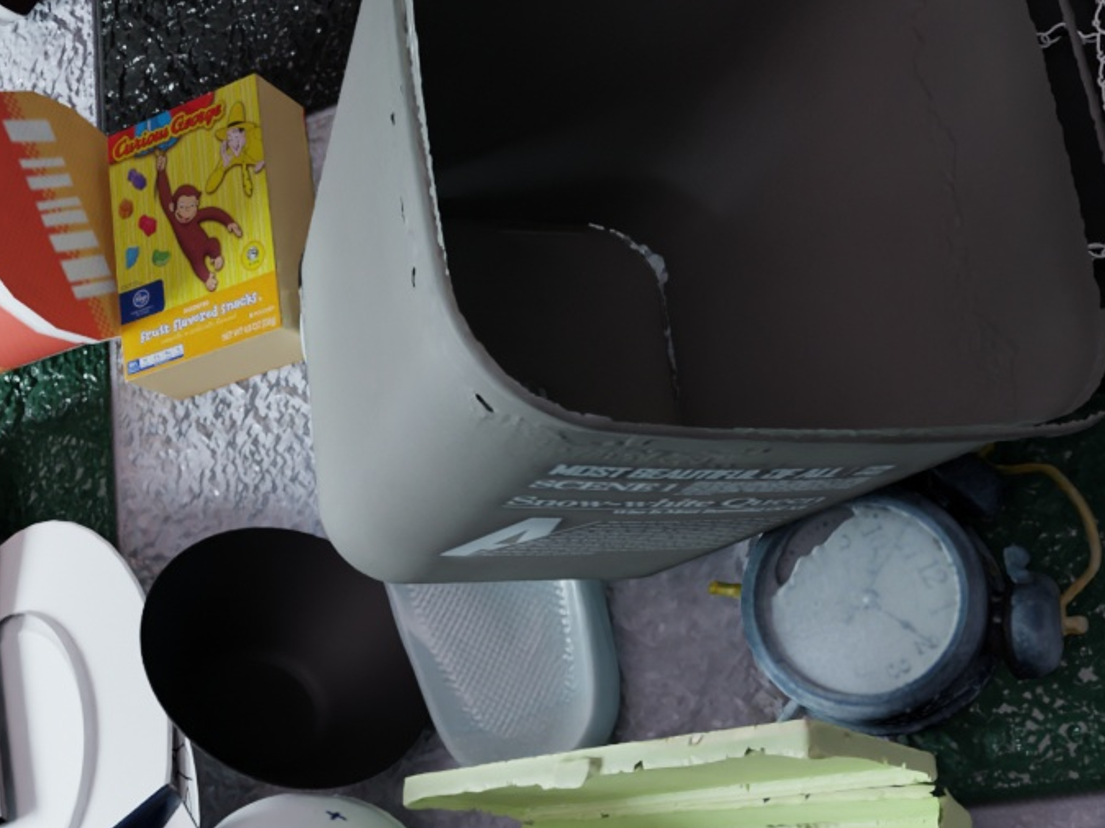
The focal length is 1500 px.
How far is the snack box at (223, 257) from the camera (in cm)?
70.9
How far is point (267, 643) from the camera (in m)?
0.601
